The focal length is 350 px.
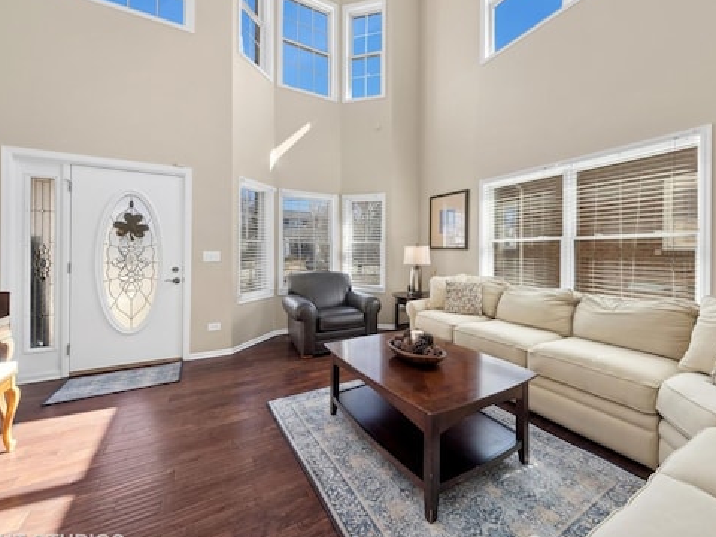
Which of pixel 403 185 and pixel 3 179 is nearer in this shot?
pixel 3 179

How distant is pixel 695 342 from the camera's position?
197cm

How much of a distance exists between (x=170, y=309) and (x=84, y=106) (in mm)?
2123

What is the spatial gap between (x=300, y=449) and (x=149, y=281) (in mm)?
2640

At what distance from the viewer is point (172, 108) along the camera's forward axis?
3885 mm

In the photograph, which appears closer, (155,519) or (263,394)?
(155,519)

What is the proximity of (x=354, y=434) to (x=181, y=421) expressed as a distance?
4.30 feet

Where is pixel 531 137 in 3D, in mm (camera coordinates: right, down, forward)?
(1928, -1442, 3609)

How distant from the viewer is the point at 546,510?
1.66 metres

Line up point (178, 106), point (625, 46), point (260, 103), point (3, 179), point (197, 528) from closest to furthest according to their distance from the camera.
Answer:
1. point (197, 528)
2. point (625, 46)
3. point (3, 179)
4. point (178, 106)
5. point (260, 103)

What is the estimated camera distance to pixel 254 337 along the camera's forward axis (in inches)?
188

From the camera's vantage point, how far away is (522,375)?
2.03m

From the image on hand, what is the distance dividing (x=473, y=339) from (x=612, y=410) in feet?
4.10

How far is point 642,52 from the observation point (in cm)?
262

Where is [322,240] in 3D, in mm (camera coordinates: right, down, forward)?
(-512, -453, 5562)

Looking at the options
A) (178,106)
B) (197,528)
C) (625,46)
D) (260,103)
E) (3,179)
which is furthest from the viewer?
(260,103)

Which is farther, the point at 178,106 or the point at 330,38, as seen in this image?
the point at 330,38

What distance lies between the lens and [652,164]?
8.71ft

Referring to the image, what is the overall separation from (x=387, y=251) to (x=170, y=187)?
2930mm

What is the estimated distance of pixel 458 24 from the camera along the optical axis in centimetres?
455

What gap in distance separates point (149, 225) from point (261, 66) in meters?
2.68

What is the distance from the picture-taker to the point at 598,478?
186 centimetres

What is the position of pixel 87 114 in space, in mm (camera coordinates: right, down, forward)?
(-2553, -1488, 3536)
